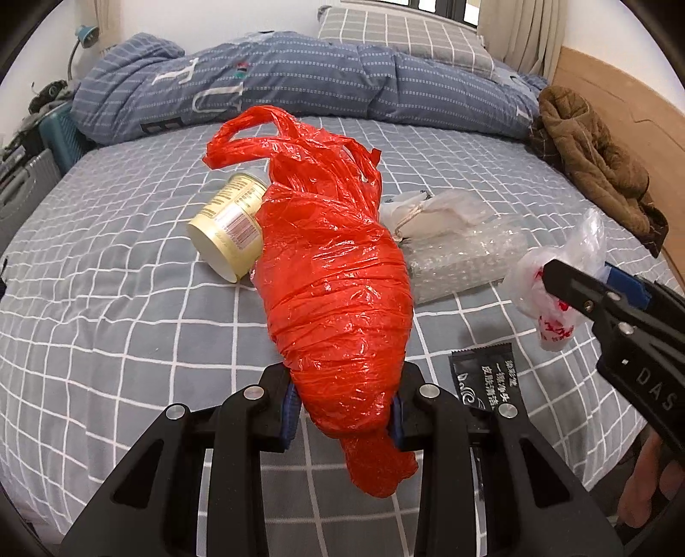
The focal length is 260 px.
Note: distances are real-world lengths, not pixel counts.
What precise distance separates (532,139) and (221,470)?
1063mm

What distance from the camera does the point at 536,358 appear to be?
0.184 m

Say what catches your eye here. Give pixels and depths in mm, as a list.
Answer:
- stuffed red plastic bag (334,274): 89 mm
- cream paper cup (229,227): 178 mm
- black sachet (486,377): 170 mm

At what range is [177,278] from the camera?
0.711ft

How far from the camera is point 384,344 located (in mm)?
82

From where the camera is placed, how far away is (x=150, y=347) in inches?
6.58

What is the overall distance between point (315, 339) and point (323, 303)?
1.2 centimetres

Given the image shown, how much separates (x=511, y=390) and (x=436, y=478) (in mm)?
170

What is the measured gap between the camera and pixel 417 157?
0.462 metres

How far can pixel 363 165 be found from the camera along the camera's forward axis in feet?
0.421

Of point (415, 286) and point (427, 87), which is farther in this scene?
point (427, 87)

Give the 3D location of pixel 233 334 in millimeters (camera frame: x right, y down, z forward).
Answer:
(-82, 41, 190)

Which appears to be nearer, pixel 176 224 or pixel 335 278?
pixel 335 278

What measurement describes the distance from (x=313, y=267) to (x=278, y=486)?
0.136 metres

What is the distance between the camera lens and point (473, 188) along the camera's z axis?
39.0cm

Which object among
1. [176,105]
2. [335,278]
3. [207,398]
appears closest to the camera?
[335,278]

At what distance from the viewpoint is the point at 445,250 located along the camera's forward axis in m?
0.201

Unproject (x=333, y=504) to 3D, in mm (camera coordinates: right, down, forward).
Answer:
(-4, 133, 116)
